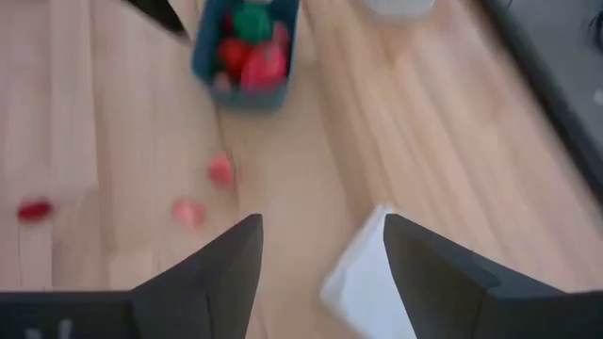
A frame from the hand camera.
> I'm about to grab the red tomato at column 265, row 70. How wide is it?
46 millimeters.
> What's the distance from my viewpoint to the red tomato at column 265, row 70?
322 millimeters.
